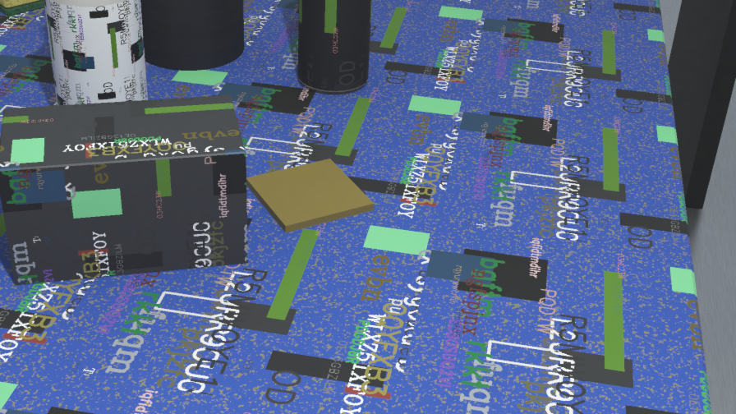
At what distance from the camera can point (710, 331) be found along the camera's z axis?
6.753 ft

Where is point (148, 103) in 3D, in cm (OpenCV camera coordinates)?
(-12.6, -5.9, 61.6)

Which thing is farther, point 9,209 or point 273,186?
point 273,186

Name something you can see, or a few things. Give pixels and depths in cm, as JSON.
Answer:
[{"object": "box", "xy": [123, 188], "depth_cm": 57.1}, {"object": "tile", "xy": [309, 195], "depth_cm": 67.0}]

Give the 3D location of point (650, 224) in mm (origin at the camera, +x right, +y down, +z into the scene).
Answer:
(176, 11, 669)

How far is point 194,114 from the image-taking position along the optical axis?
1.994 feet

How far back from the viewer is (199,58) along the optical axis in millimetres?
817

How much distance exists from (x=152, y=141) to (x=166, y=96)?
0.210 metres

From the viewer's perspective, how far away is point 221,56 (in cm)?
82.5

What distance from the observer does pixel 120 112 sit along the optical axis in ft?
1.989

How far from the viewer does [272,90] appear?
31.44 inches

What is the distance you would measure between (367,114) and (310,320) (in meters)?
0.238

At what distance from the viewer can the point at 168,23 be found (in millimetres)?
800

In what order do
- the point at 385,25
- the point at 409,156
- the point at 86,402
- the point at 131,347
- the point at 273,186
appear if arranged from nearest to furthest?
the point at 86,402
the point at 131,347
the point at 273,186
the point at 409,156
the point at 385,25

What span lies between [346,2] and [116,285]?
0.906 ft

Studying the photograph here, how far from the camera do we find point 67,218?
0.573 m

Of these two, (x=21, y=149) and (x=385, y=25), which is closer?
(x=21, y=149)

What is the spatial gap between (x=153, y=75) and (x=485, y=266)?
32.4 cm
